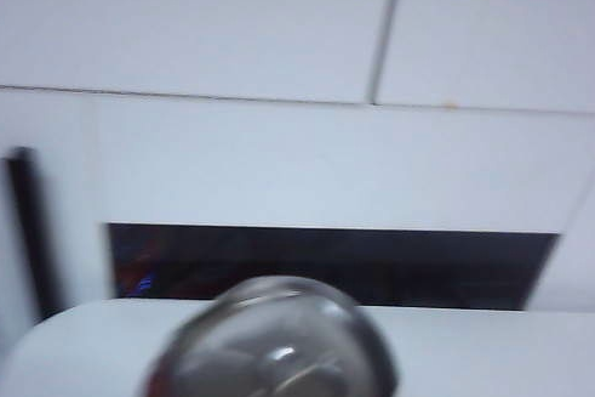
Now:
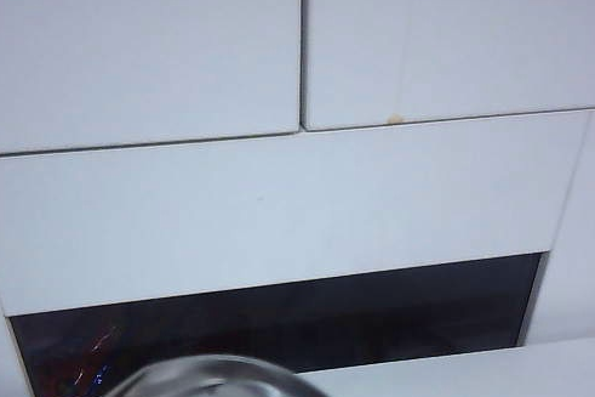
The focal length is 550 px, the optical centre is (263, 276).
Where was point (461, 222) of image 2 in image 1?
[489, 199]
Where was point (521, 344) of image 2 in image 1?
[524, 309]
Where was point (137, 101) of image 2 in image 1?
[238, 63]
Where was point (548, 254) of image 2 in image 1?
[559, 236]
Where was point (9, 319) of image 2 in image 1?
[103, 225]
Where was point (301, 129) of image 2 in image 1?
[367, 102]
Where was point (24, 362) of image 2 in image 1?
[110, 260]
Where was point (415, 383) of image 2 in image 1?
[424, 327]
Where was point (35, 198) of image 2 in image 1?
[143, 130]
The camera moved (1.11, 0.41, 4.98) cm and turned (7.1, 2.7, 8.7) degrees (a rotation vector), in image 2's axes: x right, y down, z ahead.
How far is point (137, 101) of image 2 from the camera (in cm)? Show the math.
Same point in image 1: (238, 63)
Lens distortion: small
Corrected for the turn = (238, 63) rotated by (-7.1, -2.7, -8.7) degrees = (188, 145)
Disparity in x = 188 − 137 = 51 px
Pixels from centre = 188 − 263 = -75 px
Depth = (focal length × move right − pixels from centre × move ahead) / disparity = (550 × 1.11 − (-75) × 4.98) / 51 = (610.5 − (-373.5)) / 51 = 984 / 51 = 19.3 cm
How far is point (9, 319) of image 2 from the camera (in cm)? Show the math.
Same point in image 1: (103, 225)
Lens distortion: small
Corrected for the turn = (103, 225) rotated by (-7.1, -2.7, -8.7) degrees = (74, 320)
Disparity in x = 74 − 9 = 65 px
Pixels from centre = 74 − 263 = -189 px
Depth = (focal length × move right − pixels from centre × move ahead) / disparity = (550 × 1.11 − (-189) × 4.98) / 65 = (610.5 − (-941.22)) / 65 = 1551.72 / 65 = 23.9 cm
